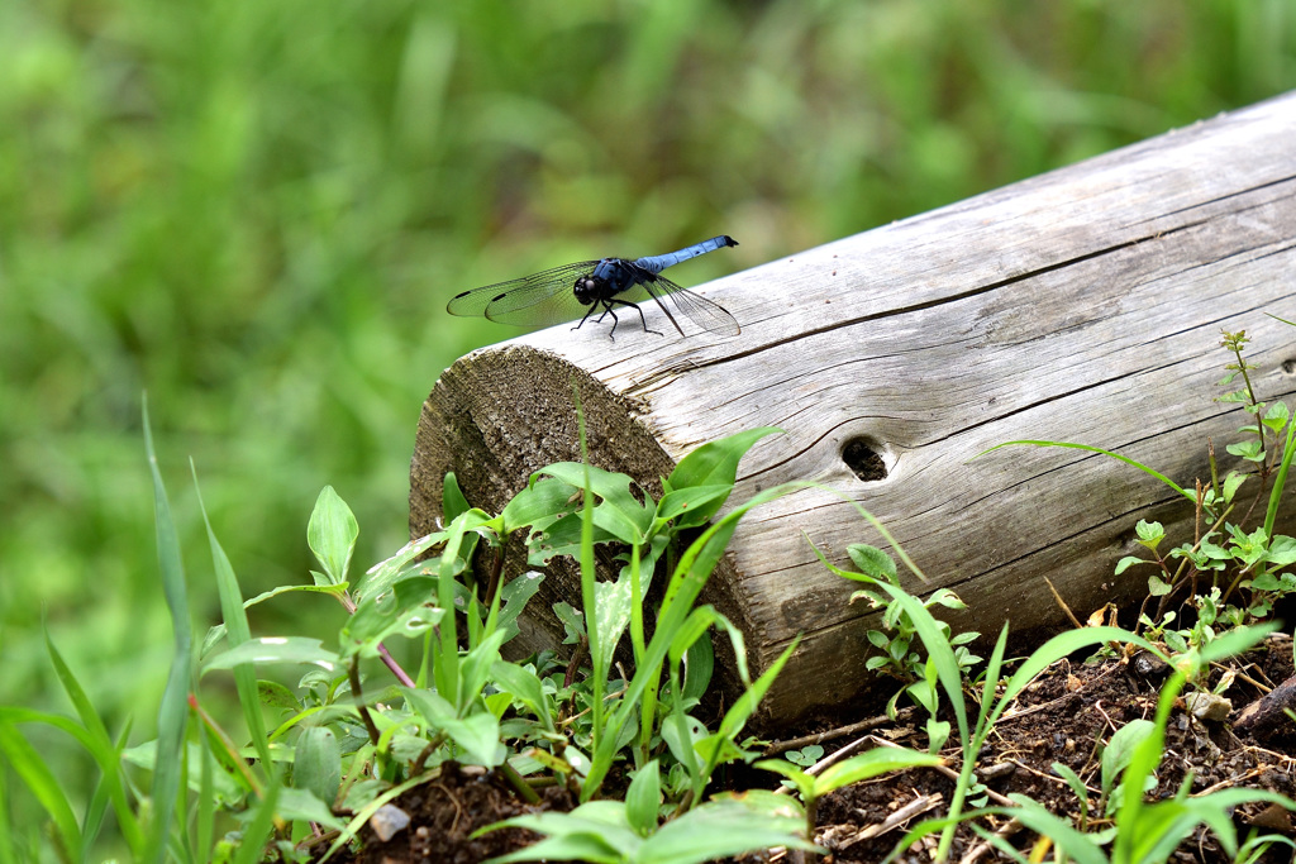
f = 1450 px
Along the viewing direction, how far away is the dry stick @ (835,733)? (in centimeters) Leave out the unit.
32.3
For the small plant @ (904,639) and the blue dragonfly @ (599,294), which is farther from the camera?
blue dragonfly
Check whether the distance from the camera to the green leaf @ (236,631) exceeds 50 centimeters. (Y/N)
N
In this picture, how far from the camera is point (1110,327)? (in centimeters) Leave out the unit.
36.6
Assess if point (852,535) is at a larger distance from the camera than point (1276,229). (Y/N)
N
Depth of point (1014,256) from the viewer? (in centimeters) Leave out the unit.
38.1
